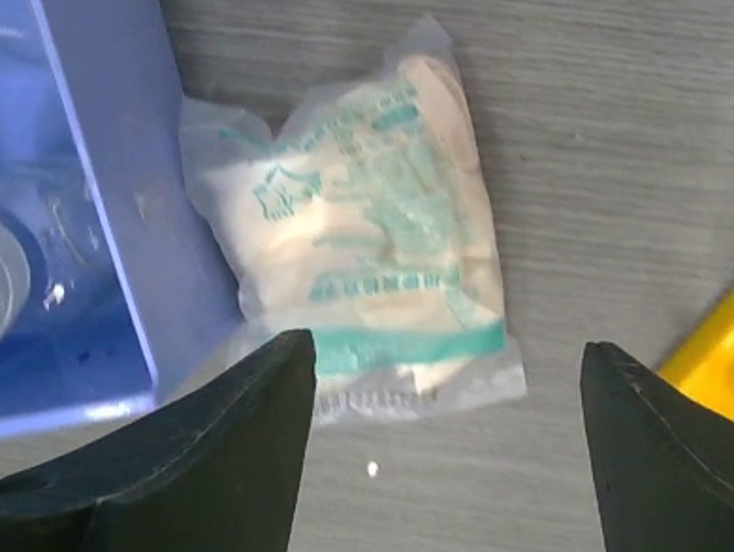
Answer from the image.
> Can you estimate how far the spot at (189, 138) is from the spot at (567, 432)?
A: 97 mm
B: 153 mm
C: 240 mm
B
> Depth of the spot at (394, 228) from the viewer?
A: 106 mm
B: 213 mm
B
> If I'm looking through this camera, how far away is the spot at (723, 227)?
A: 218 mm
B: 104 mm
A
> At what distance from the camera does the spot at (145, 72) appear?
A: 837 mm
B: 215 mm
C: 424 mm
B
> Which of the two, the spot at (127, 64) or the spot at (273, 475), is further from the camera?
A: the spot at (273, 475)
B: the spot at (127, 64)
B
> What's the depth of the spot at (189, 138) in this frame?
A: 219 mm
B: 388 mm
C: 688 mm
A
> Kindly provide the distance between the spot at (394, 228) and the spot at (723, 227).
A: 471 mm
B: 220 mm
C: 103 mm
C
